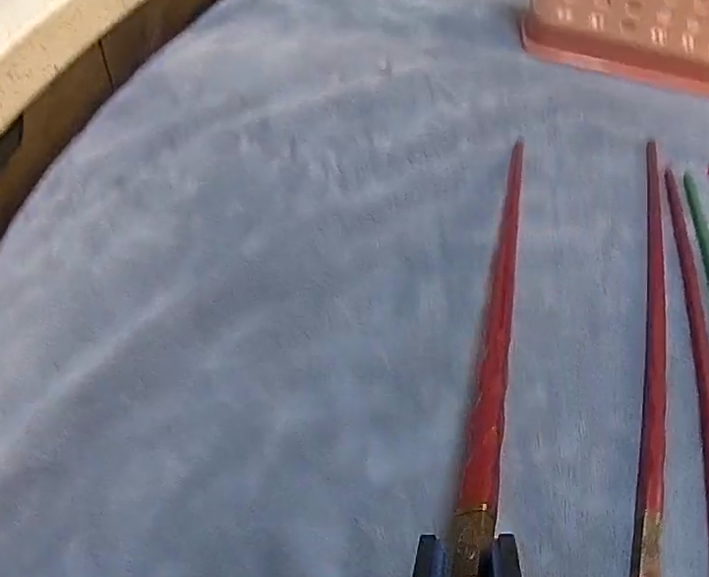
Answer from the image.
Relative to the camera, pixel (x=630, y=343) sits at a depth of 200 millimetres.
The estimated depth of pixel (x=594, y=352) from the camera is 198 millimetres.
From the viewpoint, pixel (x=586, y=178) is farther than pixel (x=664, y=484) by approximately 95 millimetres.
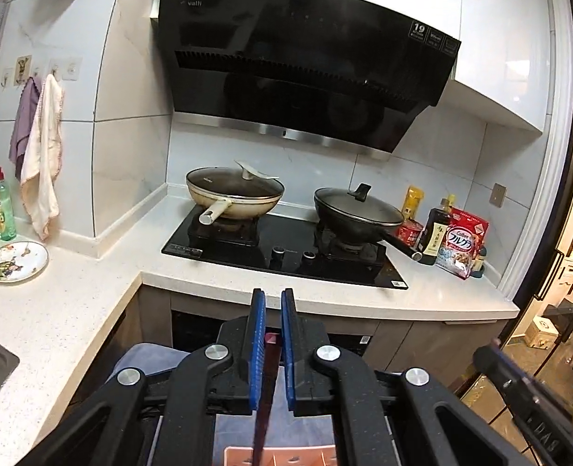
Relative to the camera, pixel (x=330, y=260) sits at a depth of 926 millimetres.
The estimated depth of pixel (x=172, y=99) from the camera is 991 millimetres.
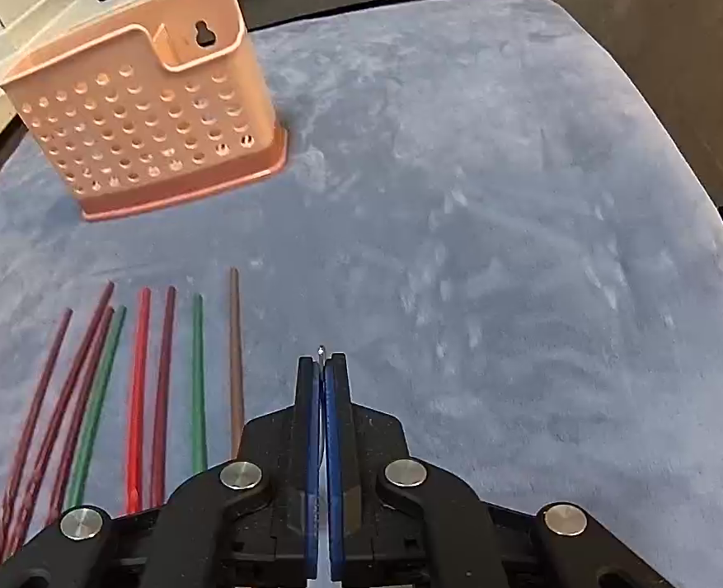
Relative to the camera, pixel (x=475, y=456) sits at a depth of 218 millimetres.
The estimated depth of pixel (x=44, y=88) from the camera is 286 millimetres.
